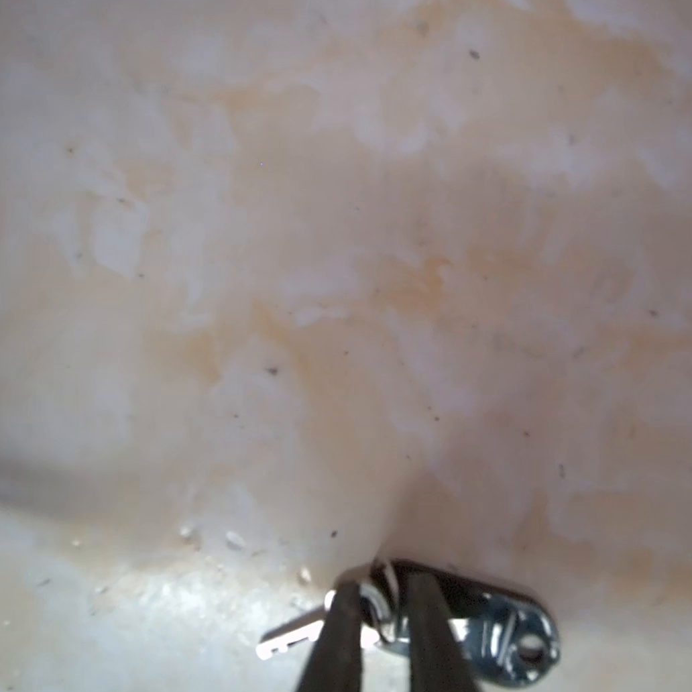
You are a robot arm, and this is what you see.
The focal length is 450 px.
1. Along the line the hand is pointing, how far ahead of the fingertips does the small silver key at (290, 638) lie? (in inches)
0.4 in.
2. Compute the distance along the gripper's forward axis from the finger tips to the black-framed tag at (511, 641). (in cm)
0.6 cm.
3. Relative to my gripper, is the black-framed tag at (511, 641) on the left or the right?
Right.
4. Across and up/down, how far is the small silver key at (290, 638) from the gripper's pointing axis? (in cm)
2.2 cm left, 2.3 cm down.
